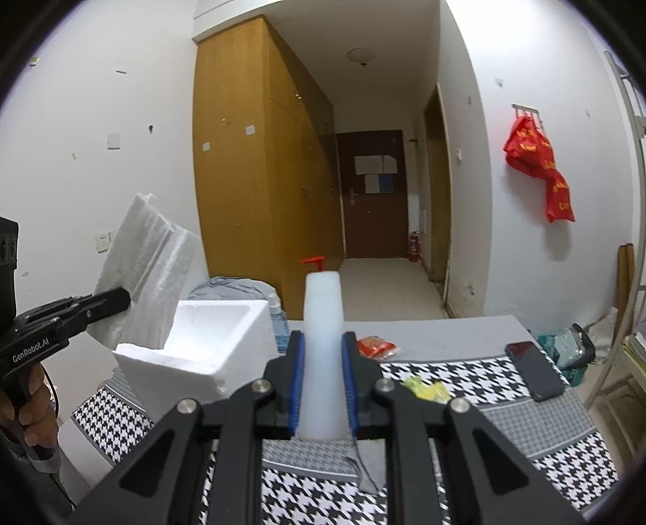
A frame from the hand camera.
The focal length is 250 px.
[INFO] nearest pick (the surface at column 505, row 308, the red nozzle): The red nozzle.
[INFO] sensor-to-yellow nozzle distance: Not in frame.
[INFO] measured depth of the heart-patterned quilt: Heart-patterned quilt not found.
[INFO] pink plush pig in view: No.
